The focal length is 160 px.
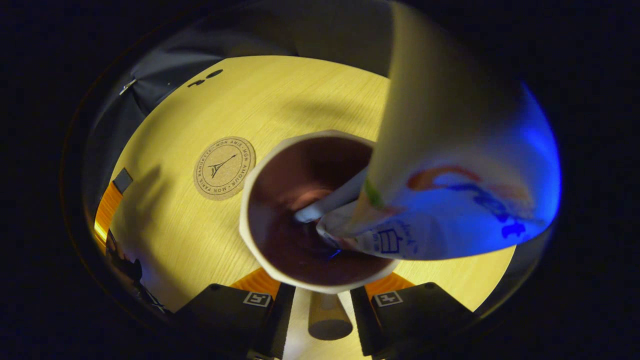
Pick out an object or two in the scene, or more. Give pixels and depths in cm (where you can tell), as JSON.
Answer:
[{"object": "cup", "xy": [283, 180]}, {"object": "coaster", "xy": [224, 161], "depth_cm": 17.4}, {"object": "pale toothbrush", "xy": [332, 200]}, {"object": "toothpaste", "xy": [450, 200]}]

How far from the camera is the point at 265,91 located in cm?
22.1

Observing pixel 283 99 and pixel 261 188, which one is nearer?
pixel 261 188

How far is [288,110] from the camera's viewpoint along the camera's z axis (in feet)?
0.662

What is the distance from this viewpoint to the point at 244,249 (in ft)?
0.457

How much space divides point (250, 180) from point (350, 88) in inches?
9.93

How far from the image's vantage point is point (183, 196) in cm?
15.6

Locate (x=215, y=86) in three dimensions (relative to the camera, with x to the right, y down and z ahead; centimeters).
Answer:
(-23.9, -25.5, 24.1)

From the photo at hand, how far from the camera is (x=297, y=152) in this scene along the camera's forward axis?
84 mm

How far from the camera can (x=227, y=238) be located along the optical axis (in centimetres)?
14.2

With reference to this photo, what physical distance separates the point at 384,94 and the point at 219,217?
12.59 inches

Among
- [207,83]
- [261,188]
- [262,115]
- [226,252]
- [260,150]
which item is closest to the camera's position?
[261,188]

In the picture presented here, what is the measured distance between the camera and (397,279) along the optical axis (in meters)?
0.077

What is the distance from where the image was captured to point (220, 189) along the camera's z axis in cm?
16.1

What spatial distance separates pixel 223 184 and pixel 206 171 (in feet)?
0.125

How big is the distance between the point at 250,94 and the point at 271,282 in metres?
0.298

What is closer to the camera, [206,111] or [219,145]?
[219,145]

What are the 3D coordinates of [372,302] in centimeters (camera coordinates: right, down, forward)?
(2.6, 6.6, 5.6)
